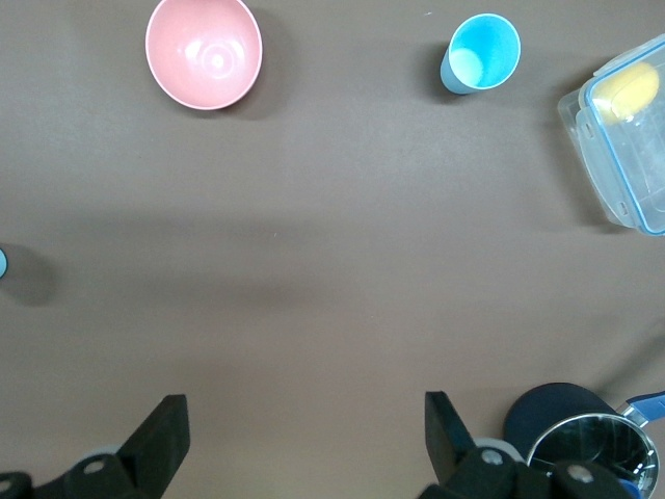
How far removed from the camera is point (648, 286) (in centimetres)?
55.1

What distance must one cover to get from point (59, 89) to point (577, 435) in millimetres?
821

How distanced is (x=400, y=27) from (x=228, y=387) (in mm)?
543

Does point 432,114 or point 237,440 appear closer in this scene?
point 432,114

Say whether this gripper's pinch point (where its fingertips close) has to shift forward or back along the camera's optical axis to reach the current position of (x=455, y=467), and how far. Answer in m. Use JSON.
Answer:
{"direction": "back", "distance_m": 0.052}

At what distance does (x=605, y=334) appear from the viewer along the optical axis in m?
0.566

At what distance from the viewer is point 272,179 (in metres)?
0.532

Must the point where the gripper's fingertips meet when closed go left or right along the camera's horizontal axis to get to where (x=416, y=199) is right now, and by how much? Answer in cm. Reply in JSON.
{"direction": "right", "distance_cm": 11.8}

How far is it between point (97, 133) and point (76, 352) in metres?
0.317

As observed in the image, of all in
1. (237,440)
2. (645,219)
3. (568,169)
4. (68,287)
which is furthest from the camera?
(237,440)

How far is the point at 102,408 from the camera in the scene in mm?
601

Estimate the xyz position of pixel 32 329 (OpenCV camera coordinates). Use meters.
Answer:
(-0.440, 0.113, 0.579)

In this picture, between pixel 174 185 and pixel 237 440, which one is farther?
pixel 237 440

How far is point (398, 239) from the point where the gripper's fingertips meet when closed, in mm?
400

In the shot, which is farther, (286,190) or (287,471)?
(287,471)

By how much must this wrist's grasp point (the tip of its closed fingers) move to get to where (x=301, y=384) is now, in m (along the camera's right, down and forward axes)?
(-0.038, 0.135, 0.424)

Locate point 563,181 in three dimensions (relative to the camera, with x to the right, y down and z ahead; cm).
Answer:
(30.1, -9.2, 52.6)

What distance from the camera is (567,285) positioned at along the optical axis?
1.814ft

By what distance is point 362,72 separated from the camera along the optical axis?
50.5 centimetres

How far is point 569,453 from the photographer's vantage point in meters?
0.544

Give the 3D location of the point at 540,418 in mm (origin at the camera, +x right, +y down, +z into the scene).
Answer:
(271, 220, 524)

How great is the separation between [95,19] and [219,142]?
0.698 feet

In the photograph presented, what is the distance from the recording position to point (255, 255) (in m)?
0.552

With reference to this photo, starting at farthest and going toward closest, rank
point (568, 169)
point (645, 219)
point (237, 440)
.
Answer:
point (237, 440), point (568, 169), point (645, 219)

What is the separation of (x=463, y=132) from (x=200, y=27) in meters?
0.350

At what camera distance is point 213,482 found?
0.623 metres

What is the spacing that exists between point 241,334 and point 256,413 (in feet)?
0.415
